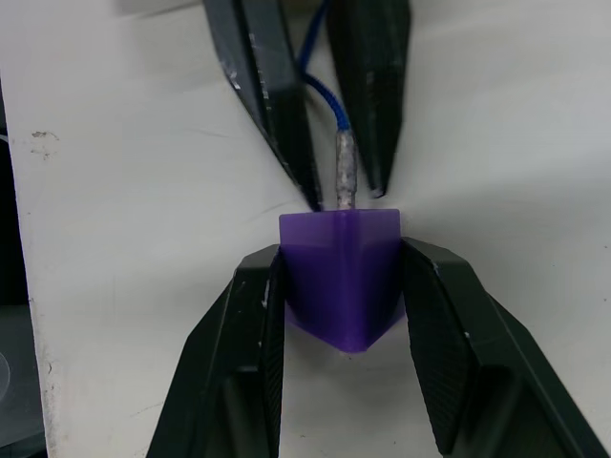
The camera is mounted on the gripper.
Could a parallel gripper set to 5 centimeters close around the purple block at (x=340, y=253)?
yes
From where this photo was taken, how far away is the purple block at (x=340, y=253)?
The camera is 0.08 meters from the purple block at (x=340, y=253).
